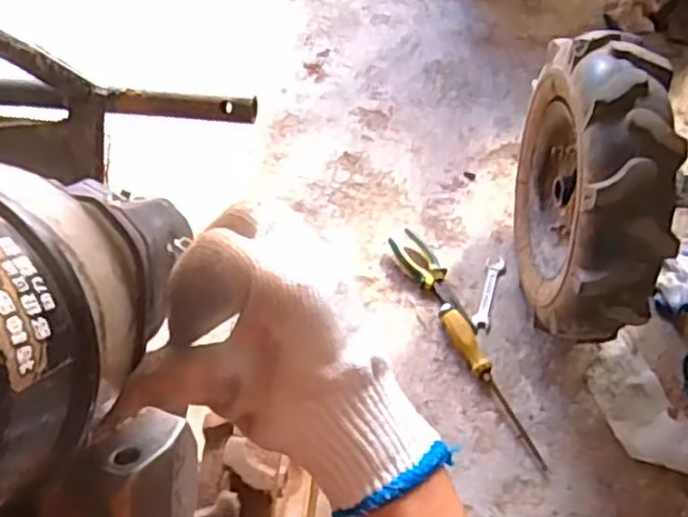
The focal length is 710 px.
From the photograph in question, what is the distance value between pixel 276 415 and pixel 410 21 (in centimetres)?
148.4

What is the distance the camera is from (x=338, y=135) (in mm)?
1420

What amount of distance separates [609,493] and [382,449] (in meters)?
0.850

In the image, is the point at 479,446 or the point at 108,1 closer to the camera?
the point at 479,446

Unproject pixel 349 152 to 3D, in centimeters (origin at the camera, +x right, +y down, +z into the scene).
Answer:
(1.0, -20.8, 139.5)

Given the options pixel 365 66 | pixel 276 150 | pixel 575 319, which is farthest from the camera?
pixel 365 66

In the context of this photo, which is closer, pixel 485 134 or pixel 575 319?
pixel 575 319

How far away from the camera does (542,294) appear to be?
1.061 meters

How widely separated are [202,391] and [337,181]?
3.438ft

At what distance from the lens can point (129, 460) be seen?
364mm

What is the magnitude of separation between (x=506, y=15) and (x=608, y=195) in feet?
3.309

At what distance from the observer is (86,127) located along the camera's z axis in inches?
21.90

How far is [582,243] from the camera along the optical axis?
86.6 centimetres

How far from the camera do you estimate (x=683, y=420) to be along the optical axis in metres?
1.114

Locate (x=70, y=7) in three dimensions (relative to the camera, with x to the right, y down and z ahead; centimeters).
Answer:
(-66.7, -61.1, 172.6)

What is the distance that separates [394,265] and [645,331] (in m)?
0.435

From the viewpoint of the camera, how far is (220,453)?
69.1 cm

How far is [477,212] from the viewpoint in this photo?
1328 millimetres

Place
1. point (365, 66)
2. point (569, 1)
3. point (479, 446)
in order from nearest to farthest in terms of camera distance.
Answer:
point (479, 446), point (365, 66), point (569, 1)

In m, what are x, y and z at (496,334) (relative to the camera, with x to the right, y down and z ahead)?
(0.258, 0.128, 1.195)

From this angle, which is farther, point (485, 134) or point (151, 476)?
point (485, 134)

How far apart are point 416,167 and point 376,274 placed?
0.264m

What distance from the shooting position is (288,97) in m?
1.489
